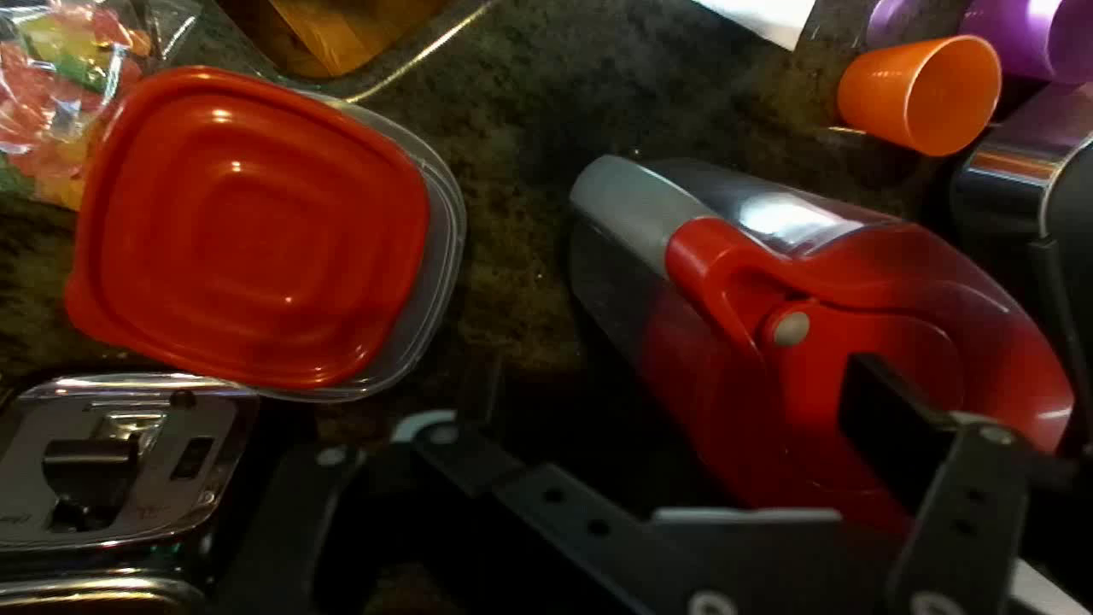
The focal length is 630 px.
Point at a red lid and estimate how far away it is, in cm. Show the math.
Location: (256, 212)
Endpoints: (200, 372), (297, 95)
Apparent size = √((297 - 200)² + (372 - 95)²) = 293 px
True size ≈ 15.3 cm
Distance = focal length × true size / apparent size = 630 × 15.3 / 293 = 32.9 cm
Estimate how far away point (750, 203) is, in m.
0.304
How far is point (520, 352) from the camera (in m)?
0.498
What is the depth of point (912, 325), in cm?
24.9
